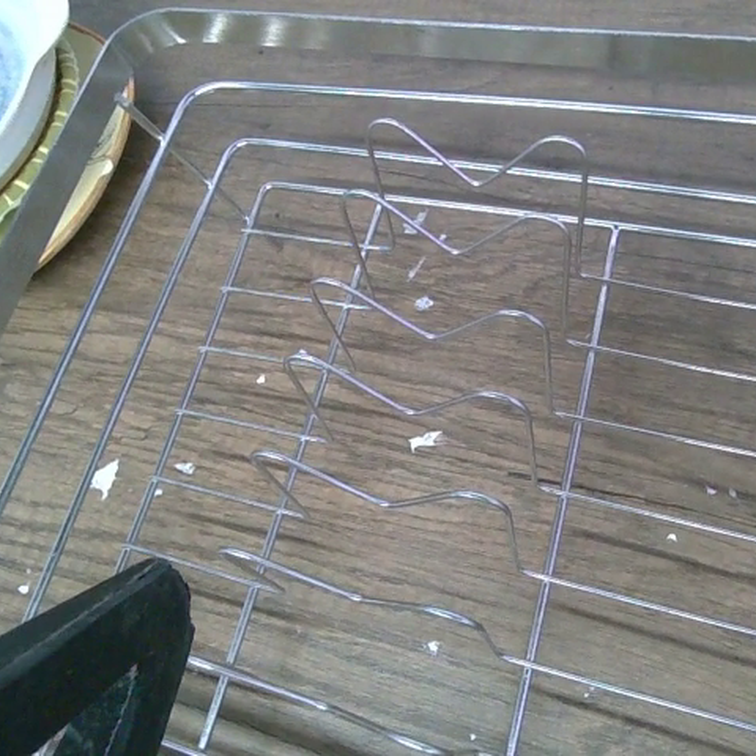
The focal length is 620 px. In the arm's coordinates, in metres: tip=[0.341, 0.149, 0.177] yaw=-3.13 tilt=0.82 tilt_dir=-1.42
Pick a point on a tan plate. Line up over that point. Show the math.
Tan plate: at (84, 40)
Going straight down, the gripper lands at: (533, 612)
Error right in the picture ~ -0.241 m
Error up in the picture ~ 0.300 m
Picture right, in the arm's axes = (cos(yaw), sin(yaw)) = (cos(-3.13), sin(-3.13)) = (-1.000, -0.012)
Picture up, in the arm's axes = (-sin(yaw), cos(yaw)) = (0.012, -1.000)
Move = error right * picture right + error up * picture up = -0.241 * (-1.000, -0.012) + 0.300 * (0.012, -1.000) = (0.245, -0.297) m
New position = tip + move = (0.341, 0.149) + (0.245, -0.297) = (0.586, -0.148) m
Length of the move = sqrt(0.245**2 + (-0.297)**2) = 0.385 m
Lined up already (within 0.02 m)? 0.385 >= 0.02, so no
